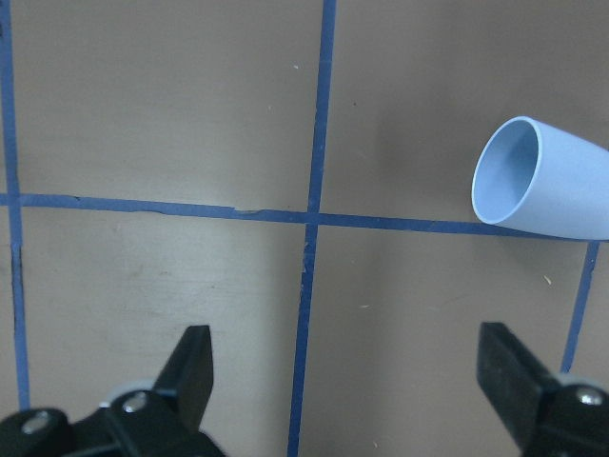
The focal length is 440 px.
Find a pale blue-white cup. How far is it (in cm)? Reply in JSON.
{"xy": [540, 176], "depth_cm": 27.6}
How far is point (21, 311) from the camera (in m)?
0.334
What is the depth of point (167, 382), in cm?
10.6
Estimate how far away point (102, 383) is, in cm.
34.7
